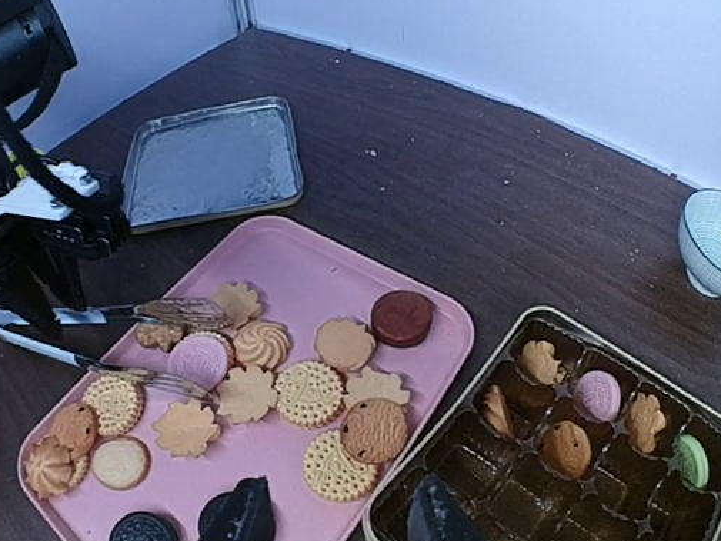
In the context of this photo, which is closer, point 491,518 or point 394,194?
point 491,518

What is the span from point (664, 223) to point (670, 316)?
11.4 cm

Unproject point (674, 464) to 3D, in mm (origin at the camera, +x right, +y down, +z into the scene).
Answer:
(184, 116, 228)

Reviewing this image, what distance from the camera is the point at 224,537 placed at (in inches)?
2.77

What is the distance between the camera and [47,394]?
32.0 cm

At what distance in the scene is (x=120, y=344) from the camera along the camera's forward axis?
1.105 feet

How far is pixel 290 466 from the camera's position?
29.1 cm

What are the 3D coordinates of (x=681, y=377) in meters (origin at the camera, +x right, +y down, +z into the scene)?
(0.252, 0.087, 0.318)

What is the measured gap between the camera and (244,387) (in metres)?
0.313

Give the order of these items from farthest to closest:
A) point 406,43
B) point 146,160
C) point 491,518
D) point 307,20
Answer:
point 307,20 → point 406,43 → point 146,160 → point 491,518

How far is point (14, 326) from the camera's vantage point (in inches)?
13.29

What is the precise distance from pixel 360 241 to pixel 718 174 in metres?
0.425

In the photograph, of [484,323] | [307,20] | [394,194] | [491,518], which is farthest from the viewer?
[307,20]

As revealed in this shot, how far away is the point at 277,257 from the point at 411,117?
244 mm

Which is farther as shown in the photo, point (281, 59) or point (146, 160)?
point (281, 59)

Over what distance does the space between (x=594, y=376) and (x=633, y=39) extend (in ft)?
1.207

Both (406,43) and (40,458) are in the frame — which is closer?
(40,458)

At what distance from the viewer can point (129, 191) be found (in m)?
0.457

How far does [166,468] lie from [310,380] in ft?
0.381

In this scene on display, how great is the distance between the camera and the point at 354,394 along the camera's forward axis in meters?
0.310

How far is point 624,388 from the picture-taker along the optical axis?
0.891 ft

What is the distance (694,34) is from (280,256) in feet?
1.534

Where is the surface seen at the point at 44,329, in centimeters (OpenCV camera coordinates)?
(-21.7, 4.4, 28.5)
